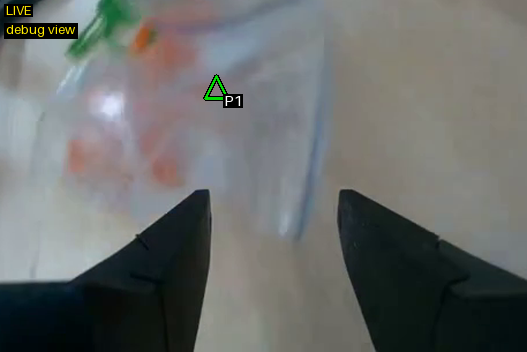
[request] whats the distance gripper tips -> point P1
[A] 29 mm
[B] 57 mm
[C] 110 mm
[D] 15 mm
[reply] [C]
